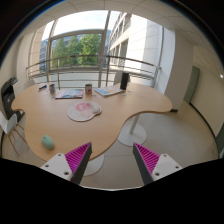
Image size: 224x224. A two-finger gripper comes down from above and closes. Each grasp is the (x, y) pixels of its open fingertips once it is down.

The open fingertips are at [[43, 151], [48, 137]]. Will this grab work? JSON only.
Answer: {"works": false, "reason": "finger_hits_object"}

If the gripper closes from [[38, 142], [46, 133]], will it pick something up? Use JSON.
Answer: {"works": false, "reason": "misses"}

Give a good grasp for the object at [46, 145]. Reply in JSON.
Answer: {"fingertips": [[43, 147], [53, 138]]}

